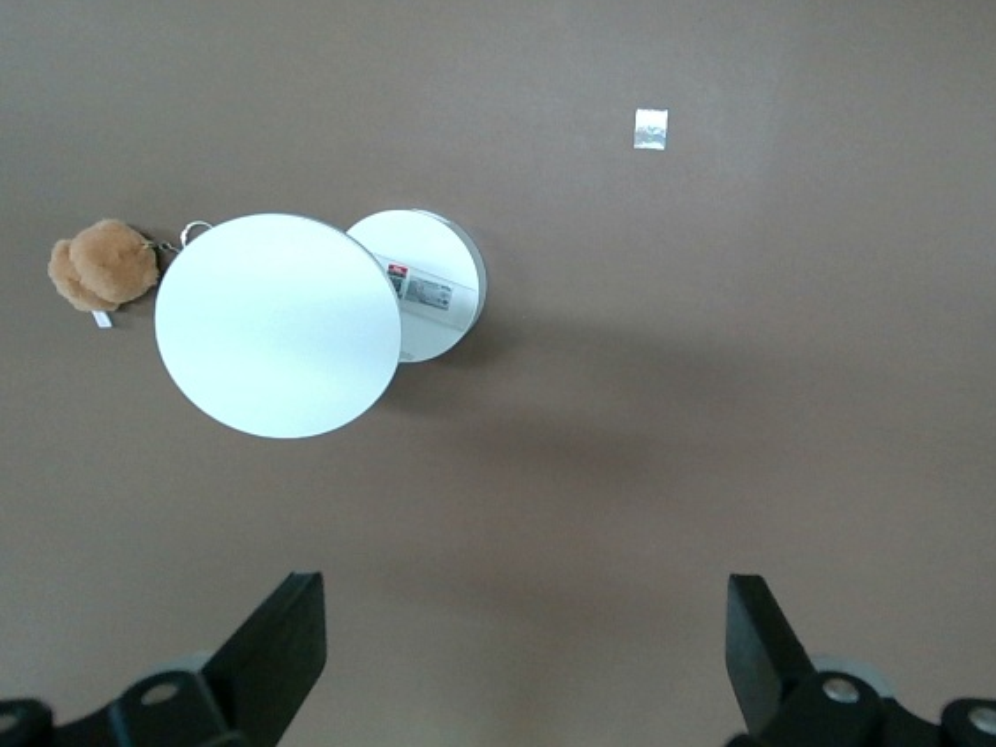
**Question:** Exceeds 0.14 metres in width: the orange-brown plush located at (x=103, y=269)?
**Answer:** no

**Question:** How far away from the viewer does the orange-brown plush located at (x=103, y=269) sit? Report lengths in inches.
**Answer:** 20.6 inches

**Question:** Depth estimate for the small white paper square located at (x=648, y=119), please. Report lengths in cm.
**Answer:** 52.2 centimetres

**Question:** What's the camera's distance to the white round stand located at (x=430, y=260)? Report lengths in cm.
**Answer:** 51.7 centimetres

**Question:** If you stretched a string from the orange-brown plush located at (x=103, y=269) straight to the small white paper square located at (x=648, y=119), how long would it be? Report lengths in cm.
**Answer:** 43.5 centimetres

